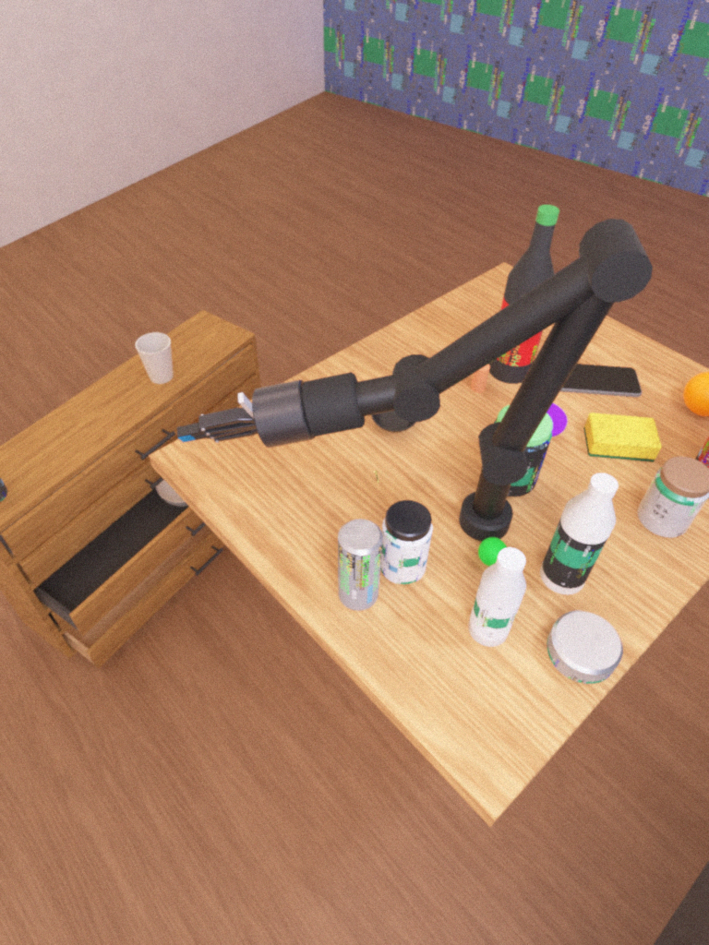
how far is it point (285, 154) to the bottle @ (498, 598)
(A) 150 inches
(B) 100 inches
A
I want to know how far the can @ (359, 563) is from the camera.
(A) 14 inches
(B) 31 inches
B
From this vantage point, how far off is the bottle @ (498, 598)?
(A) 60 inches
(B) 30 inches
B
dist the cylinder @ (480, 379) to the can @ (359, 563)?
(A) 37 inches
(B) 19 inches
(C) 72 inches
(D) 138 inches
B
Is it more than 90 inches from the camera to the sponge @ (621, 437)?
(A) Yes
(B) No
B
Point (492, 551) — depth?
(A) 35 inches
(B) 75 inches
A
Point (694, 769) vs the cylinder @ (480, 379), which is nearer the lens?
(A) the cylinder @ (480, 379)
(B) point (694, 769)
A
